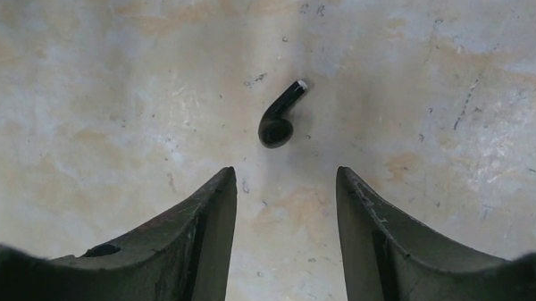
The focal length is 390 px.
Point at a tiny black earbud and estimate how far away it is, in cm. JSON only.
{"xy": [276, 129], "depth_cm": 17.2}
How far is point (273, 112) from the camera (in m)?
0.172
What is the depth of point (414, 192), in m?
0.167
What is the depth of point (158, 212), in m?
0.199
